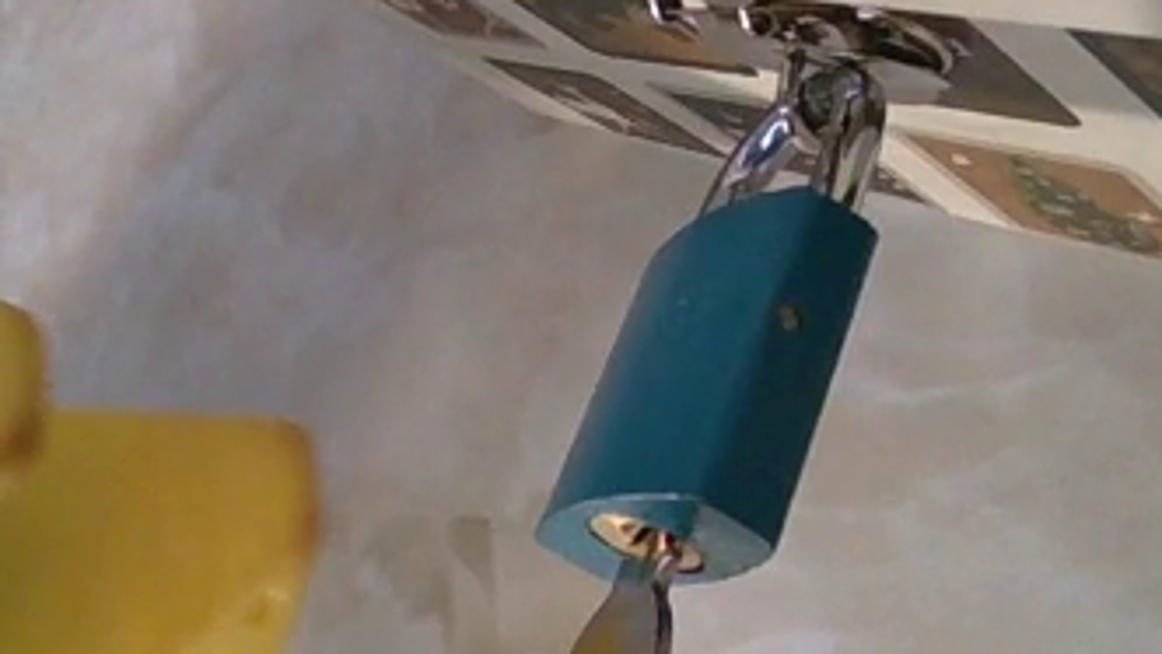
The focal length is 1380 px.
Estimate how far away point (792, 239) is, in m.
0.092
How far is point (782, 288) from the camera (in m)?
0.091
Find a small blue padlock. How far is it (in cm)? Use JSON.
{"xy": [694, 431], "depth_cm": 8.8}
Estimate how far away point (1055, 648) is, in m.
0.135
